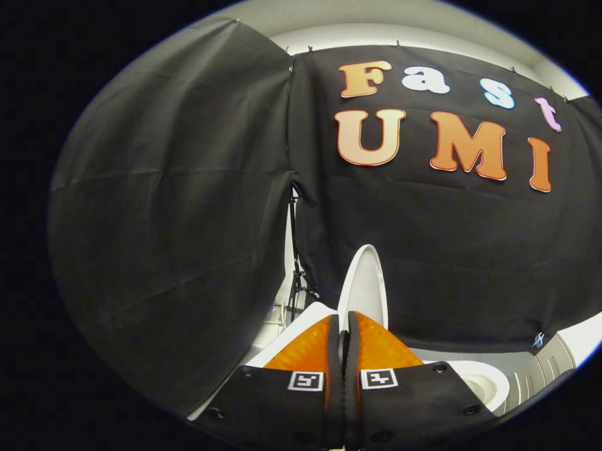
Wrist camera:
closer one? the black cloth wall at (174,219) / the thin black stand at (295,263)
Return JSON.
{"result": "black cloth wall"}
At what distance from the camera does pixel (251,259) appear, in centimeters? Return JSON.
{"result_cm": 110.9}
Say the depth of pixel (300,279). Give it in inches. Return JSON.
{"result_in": 62.7}
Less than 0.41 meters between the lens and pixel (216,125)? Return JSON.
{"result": false}
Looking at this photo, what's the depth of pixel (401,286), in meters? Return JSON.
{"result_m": 0.925}
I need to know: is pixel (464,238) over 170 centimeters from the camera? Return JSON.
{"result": false}
